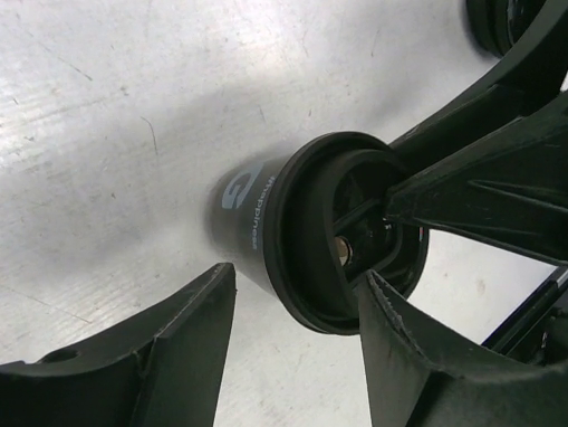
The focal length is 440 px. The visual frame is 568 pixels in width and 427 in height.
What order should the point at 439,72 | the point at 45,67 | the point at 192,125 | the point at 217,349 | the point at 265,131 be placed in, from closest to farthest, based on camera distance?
the point at 217,349 → the point at 45,67 → the point at 192,125 → the point at 265,131 → the point at 439,72

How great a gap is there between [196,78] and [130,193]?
7.4 centimetres

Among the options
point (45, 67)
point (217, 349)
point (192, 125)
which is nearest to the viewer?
point (217, 349)

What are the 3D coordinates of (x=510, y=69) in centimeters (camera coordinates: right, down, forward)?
(10.1, -6.4, 19.1)

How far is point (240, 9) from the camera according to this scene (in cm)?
26.0

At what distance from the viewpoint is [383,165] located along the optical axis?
0.611 ft

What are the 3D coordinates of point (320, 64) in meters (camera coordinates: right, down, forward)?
(0.025, -0.098, 0.292)

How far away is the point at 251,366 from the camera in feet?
0.927

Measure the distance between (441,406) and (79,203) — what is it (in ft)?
0.690

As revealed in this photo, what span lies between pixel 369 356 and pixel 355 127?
21.9cm

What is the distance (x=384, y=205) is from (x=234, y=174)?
10.7cm

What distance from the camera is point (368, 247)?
19.5 cm

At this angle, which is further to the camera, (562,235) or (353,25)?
(353,25)

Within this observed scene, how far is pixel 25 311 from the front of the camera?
21.5 cm

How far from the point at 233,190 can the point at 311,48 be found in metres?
0.113

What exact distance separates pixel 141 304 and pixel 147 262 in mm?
24

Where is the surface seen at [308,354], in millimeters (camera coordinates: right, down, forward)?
(17, 99, 305)

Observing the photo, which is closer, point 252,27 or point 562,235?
point 562,235

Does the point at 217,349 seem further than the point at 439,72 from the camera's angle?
No

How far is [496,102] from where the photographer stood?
196mm

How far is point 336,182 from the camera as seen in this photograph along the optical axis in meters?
0.171

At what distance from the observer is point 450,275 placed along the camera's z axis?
0.381m

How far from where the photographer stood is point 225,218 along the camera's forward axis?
25.1 cm
